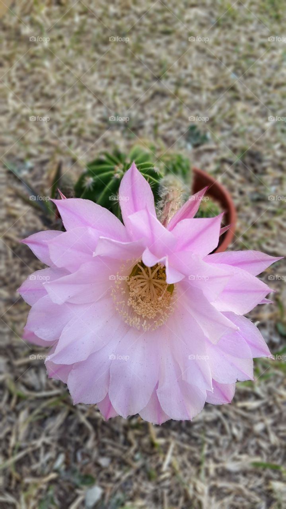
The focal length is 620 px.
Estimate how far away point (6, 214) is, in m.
0.463
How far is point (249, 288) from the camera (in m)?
0.255
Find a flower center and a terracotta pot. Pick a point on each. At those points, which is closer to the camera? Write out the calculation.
Flower center: pixel (144, 296), depth ≈ 30.4 cm
Terracotta pot: pixel (222, 200), depth ≈ 43.8 cm
Depths: 30.4 < 43.8
Answer: flower center
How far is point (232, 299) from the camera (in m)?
0.257
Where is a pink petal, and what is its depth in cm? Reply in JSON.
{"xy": [133, 372], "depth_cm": 26.9}
